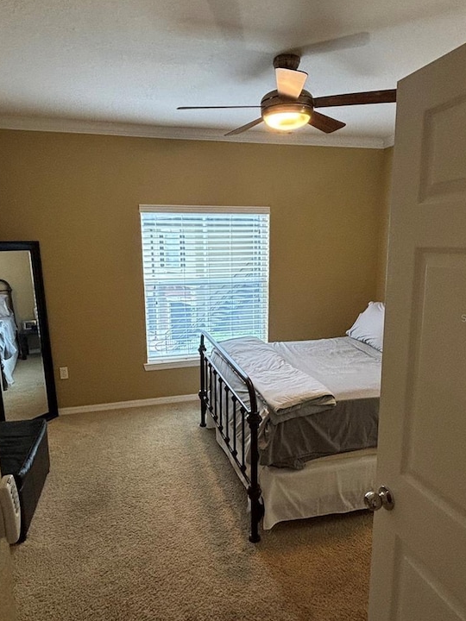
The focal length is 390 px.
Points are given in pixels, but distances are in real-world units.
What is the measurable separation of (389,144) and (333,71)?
2.00 meters

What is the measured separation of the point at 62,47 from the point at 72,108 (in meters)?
1.03

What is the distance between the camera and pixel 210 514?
239 centimetres

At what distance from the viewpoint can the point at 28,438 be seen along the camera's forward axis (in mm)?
2547

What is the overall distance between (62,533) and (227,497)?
1.01m

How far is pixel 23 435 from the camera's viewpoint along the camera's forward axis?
2.57 metres

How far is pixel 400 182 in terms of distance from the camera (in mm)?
1035

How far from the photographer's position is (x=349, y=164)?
168 inches

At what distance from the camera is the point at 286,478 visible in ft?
7.18

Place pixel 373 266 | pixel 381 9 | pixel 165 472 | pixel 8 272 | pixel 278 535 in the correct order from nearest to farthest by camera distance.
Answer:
pixel 381 9 → pixel 278 535 → pixel 165 472 → pixel 8 272 → pixel 373 266

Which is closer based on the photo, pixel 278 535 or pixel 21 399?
pixel 278 535

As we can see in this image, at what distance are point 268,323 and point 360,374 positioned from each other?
1.66 metres

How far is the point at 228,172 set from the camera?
3.92 meters

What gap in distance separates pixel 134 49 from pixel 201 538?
276 centimetres

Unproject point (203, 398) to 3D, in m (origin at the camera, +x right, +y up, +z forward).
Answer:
(-0.27, -0.79, 3.49)

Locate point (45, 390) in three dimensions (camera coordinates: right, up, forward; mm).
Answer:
(-1770, -756, 3660)

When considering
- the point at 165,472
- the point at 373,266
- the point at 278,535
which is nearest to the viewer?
the point at 278,535

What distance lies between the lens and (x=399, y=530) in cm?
106

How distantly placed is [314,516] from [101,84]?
10.1 ft

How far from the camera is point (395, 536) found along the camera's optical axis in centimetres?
108

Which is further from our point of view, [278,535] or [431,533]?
[278,535]

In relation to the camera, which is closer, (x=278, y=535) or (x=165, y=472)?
(x=278, y=535)

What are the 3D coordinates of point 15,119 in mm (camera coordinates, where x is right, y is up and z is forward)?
(-1828, 1600, 3297)
